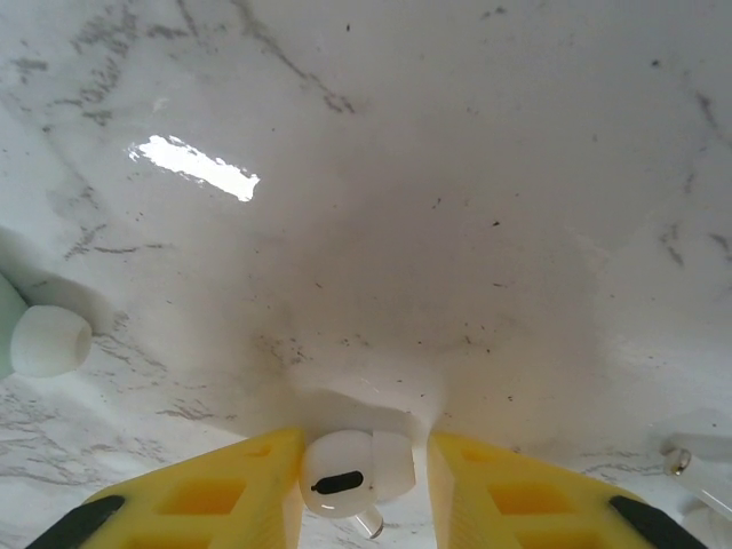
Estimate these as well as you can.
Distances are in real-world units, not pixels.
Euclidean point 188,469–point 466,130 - 6.6cm
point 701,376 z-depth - 7.6cm
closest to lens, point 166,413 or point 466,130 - Point 466,130
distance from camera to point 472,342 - 7.6cm
